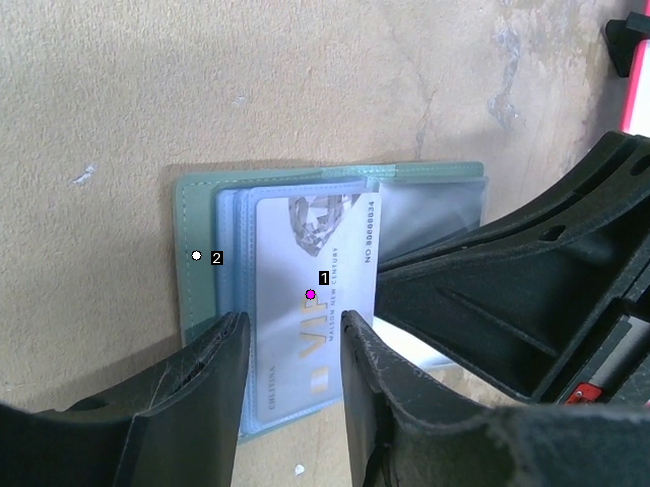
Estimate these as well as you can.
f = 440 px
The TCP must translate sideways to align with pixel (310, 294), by 0.5 centimeters to the right.
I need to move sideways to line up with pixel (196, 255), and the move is 3.1 centimeters to the left.
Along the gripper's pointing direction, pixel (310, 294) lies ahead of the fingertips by 1.5 centimeters.
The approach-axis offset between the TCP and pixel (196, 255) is 1.3 centimeters.
